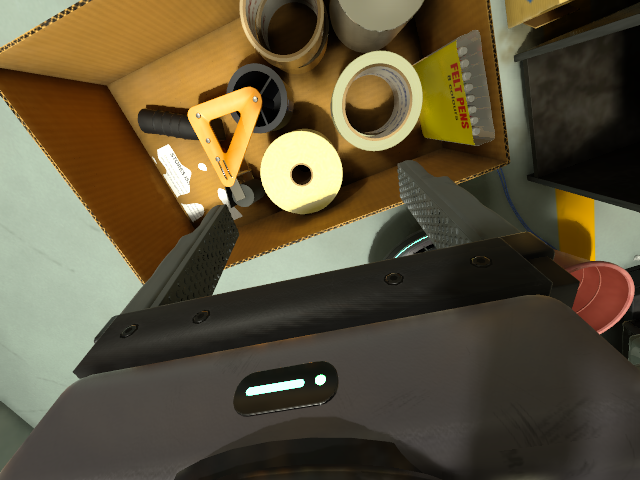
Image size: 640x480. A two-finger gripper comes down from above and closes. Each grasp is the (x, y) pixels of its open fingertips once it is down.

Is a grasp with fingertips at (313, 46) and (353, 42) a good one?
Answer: No

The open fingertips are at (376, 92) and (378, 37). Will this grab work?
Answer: No

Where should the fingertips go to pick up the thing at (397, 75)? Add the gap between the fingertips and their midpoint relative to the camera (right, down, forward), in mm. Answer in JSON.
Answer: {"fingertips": [[330, 70], [357, 101]], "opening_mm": 47, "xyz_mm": [30, -191, 349]}

